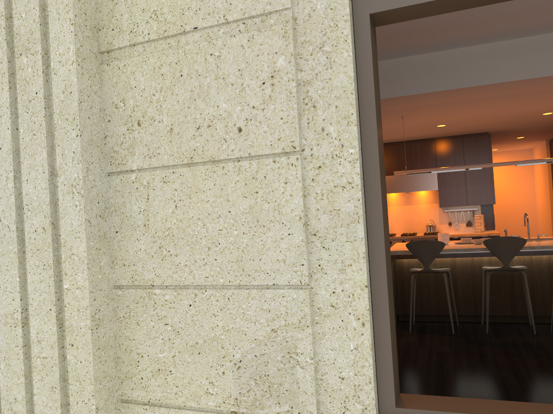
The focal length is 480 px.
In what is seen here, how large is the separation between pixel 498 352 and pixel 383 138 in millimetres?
4340

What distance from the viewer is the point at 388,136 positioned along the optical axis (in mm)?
7861

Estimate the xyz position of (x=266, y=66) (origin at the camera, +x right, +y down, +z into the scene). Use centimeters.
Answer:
(-4, -58, 196)

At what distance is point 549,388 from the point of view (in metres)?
3.57

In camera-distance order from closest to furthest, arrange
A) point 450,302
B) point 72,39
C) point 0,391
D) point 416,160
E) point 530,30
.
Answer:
point 72,39, point 0,391, point 530,30, point 450,302, point 416,160

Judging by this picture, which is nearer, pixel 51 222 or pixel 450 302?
pixel 51 222

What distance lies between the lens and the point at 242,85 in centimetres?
199

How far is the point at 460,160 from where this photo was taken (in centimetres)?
815

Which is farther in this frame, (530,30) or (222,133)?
(530,30)

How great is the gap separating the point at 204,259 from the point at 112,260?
0.50m

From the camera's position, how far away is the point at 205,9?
206 cm

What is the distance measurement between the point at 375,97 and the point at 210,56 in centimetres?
72

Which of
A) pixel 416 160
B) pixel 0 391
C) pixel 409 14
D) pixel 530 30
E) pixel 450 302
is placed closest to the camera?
pixel 409 14

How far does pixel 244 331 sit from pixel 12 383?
4.03ft

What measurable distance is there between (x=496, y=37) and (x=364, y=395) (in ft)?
13.3

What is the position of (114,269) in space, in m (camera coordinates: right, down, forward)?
(-0.76, 0.30, 2.26)

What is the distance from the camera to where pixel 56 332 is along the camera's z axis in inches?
86.4

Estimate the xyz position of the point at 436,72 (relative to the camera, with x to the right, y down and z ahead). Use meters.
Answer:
(1.65, -1.39, 4.94)

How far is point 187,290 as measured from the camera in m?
2.10

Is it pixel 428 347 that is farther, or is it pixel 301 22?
pixel 428 347

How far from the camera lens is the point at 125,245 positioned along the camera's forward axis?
2.23m

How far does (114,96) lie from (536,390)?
3.53m

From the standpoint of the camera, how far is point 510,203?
1138cm
